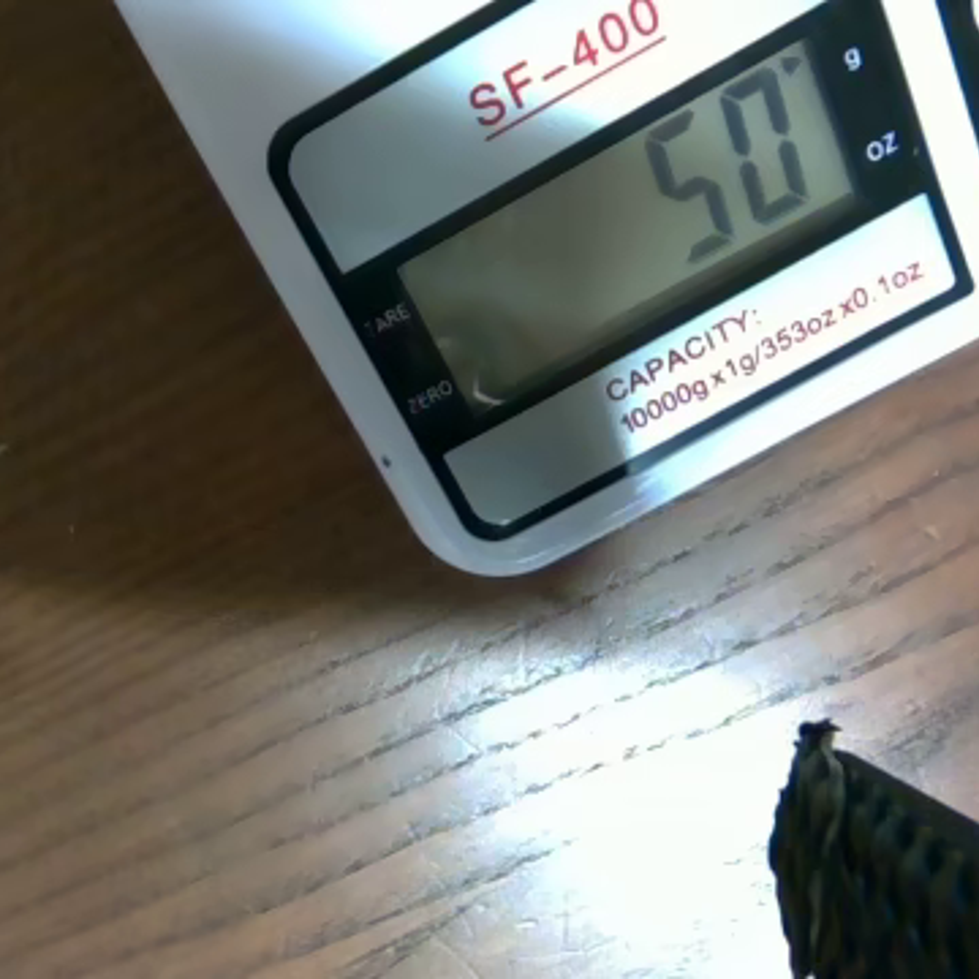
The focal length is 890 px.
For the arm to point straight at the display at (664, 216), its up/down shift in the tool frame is 0.056 metres up.
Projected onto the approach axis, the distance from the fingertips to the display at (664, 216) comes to 0.035 metres.
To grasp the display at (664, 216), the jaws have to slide right.
